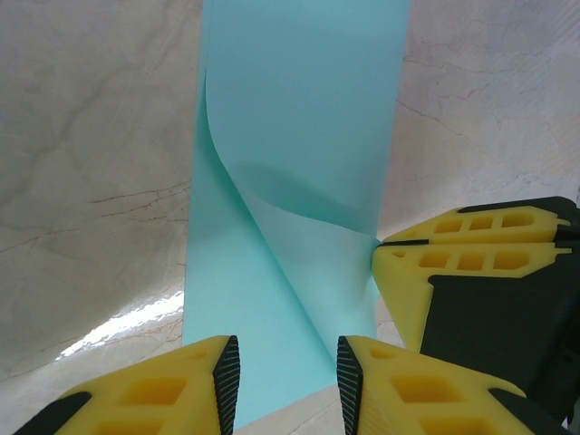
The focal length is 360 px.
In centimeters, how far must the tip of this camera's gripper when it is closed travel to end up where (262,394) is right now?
6.9

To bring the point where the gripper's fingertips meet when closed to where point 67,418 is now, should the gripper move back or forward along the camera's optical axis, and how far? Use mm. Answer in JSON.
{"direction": "back", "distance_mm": 38}

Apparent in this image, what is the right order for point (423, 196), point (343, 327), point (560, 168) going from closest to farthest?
point (343, 327), point (423, 196), point (560, 168)

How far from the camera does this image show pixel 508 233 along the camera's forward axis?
0.120 m

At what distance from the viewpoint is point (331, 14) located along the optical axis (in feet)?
0.437

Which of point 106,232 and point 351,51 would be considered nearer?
point 106,232

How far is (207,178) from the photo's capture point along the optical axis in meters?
0.114

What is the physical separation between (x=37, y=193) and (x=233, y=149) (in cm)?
5.6

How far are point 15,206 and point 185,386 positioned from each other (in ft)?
0.195

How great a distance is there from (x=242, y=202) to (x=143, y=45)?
0.182 ft

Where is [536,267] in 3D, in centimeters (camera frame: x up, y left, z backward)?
(-1.4, -7.2, -10.1)

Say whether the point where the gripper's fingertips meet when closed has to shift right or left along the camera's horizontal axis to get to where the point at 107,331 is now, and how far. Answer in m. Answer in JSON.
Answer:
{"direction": "left", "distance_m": 0.053}

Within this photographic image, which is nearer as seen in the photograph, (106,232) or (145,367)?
(145,367)

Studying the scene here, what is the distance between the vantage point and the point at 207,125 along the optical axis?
0.110 meters

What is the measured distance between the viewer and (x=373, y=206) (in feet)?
0.565

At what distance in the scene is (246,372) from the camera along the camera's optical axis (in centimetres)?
14.1

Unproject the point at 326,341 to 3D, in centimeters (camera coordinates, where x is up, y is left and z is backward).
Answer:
(-5.8, -2.0, -16.7)

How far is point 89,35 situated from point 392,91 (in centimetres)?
12.7

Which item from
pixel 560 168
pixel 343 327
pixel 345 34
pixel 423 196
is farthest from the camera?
pixel 560 168

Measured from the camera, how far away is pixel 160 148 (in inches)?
4.05

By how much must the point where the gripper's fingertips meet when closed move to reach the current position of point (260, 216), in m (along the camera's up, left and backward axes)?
(0.036, 0.010, -0.037)

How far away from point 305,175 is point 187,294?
0.205 ft

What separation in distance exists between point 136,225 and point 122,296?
0.071 ft

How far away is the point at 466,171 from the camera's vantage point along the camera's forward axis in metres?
0.229

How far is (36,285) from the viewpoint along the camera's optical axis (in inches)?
3.53

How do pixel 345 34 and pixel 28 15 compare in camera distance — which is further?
pixel 345 34

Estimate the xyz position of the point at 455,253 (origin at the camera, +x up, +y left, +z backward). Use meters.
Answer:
(-0.012, -0.059, -0.123)
